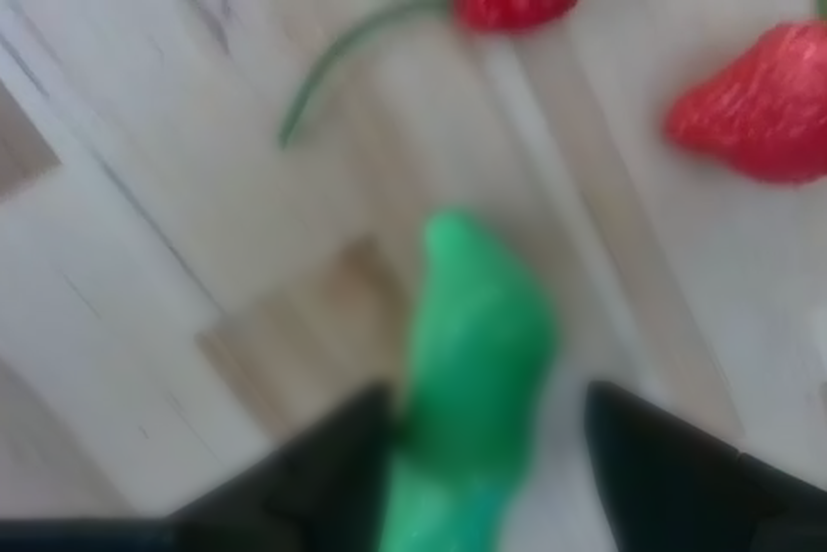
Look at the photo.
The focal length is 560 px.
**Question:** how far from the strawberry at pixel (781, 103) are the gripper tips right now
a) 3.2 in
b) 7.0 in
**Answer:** a)

